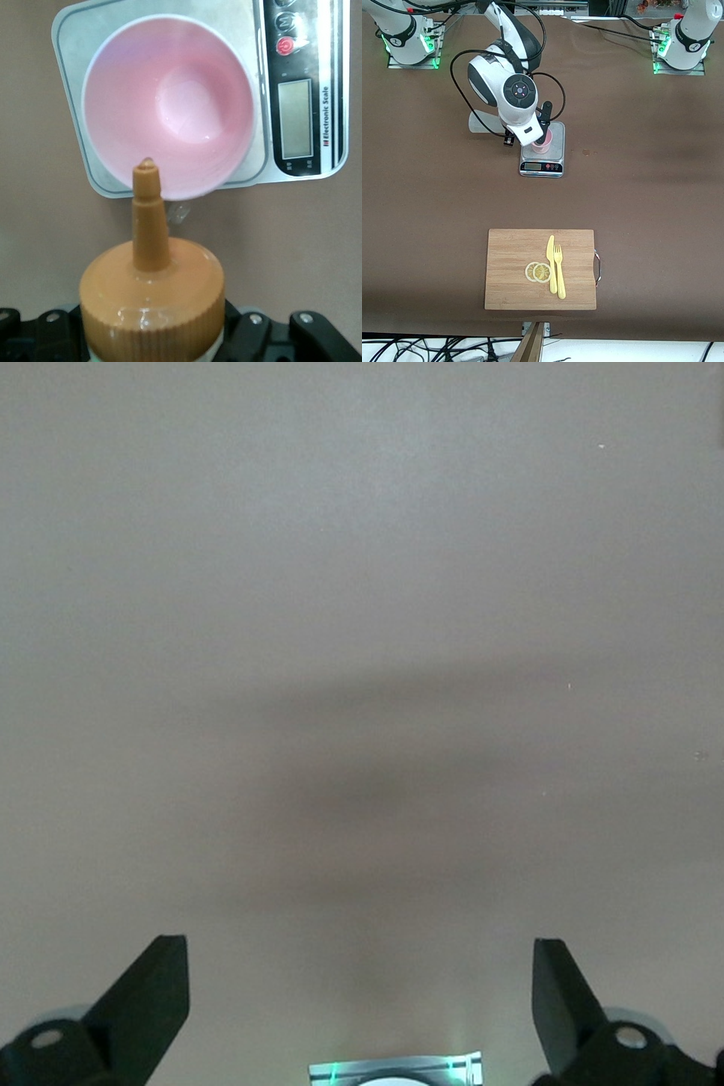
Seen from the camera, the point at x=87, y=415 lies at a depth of 48 centimeters.
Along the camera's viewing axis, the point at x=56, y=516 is 50 centimeters out.
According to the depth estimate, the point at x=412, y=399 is 47 centimeters from the camera.
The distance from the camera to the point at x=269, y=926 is 61 centimeters.
